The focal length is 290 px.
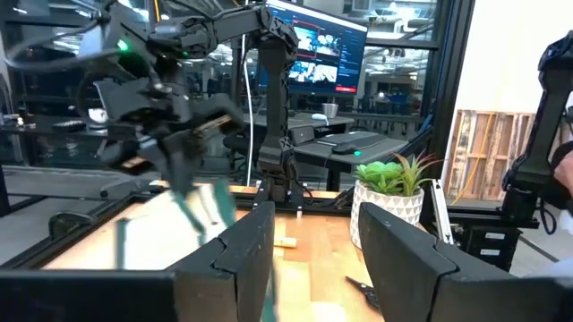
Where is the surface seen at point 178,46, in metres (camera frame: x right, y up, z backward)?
(-0.146, 0.154, -0.379)

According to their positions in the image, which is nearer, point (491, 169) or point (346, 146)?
point (346, 146)

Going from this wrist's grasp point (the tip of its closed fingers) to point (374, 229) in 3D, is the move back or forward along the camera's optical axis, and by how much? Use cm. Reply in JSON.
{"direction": "back", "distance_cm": 2.0}

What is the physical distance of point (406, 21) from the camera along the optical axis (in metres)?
3.405

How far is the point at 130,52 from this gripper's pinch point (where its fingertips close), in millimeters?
329

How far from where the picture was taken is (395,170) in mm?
555

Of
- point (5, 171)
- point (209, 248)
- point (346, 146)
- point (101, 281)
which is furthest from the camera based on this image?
point (5, 171)

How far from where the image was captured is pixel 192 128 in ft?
1.163

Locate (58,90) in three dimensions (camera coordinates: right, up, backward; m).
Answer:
(-2.760, 0.875, -3.429)

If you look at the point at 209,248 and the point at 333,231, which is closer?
the point at 209,248

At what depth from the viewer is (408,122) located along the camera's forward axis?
3564 millimetres

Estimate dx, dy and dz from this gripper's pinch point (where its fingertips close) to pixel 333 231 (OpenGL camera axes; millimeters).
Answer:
(88, -130, -531)

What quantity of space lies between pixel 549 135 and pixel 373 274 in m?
0.785

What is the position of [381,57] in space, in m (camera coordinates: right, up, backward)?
(1.094, 1.256, -3.411)

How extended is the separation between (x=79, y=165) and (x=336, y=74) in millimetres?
3511

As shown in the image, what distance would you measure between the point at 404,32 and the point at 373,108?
3.161ft

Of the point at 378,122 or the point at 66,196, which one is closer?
the point at 66,196

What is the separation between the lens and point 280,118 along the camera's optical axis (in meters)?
0.653

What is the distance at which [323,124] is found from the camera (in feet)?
4.529

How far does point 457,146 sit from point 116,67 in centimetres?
370.3

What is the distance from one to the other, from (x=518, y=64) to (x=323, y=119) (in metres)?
2.897

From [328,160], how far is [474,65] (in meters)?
2.961

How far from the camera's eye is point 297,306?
41.0 centimetres

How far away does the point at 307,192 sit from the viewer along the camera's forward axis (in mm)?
784

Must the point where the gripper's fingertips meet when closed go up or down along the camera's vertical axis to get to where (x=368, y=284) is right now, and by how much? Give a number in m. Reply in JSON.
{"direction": "down", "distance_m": 0.175}

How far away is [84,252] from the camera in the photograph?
19.76 inches

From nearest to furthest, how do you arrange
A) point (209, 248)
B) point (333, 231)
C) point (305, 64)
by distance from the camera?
1. point (209, 248)
2. point (333, 231)
3. point (305, 64)
